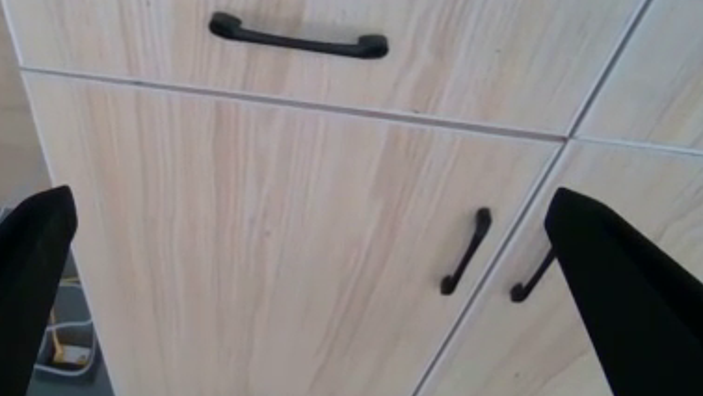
<question>Of the surface at 484,205 and the surface at 644,357, which lies nearer to the camera?</question>
<answer>Looks like the surface at 644,357.</answer>
<question>Work out whether the surface at 343,337 or the surface at 441,112 is the more distant one.</question>
<answer>The surface at 343,337.</answer>
<question>Is the surface at 417,287 or is the surface at 477,28 the farther one from the camera?</question>
<answer>The surface at 417,287, I'd say.</answer>
<question>How far does the surface at 343,337 sit from the surface at 441,112?</question>
<answer>Estimated: 36.3 cm.</answer>
<question>Find the distance between the surface at 270,108 and the camera.</question>
<answer>I'd estimate 51.3 cm.</answer>
<question>Can you measure the surface at 417,287 to the surface at 484,205?</question>
<answer>14.1 cm</answer>
